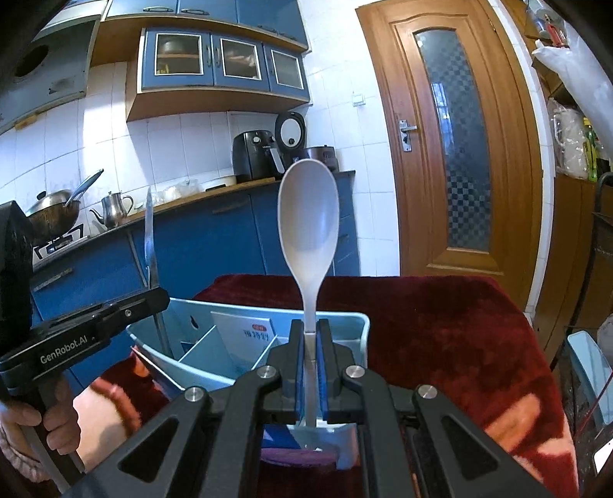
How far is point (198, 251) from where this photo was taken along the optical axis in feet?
2.36

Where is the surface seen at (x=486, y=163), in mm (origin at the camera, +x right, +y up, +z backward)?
(895, 448, -878)

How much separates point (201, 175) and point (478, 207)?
1495 millimetres

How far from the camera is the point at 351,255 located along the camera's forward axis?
1494mm

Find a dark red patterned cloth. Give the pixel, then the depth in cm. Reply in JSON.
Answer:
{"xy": [442, 326], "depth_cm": 24.6}

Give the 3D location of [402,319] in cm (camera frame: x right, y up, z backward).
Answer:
(12.5, -9.0, -28.2)

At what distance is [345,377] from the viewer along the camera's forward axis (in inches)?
2.87

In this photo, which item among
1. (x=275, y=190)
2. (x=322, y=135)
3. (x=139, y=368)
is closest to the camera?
(x=139, y=368)

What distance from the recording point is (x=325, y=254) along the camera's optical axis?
14.2cm

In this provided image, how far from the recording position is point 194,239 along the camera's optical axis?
707mm

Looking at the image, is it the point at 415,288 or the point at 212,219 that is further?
the point at 212,219

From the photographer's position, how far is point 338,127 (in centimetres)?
134.2

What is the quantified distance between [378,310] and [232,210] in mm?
657

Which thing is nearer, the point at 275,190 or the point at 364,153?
the point at 275,190

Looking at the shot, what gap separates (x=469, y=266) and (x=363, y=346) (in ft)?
4.30

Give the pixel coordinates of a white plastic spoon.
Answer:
(309, 218)

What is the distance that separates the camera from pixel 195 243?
2.337ft

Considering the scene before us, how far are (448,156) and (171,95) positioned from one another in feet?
4.45

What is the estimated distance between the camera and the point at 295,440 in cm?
8.7
